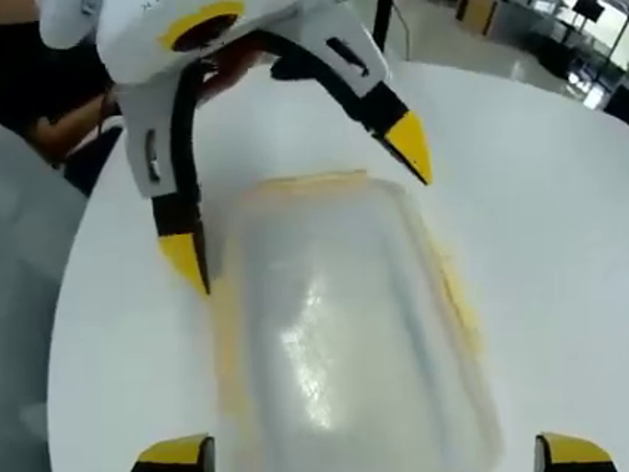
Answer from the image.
the point at 346,337 camera distance: 19 centimetres
proximity winner the point at 608,107 vs the point at 301,224: The point at 301,224
the point at 562,385 camera distance: 16 centimetres
more distant of the point at 261,95 / the point at 597,408: The point at 261,95
range the point at 562,385 to the point at 597,408: 5 centimetres
distance between the point at 346,337 and the point at 608,107: 421 centimetres
distance camera to the point at 376,287: 21 centimetres
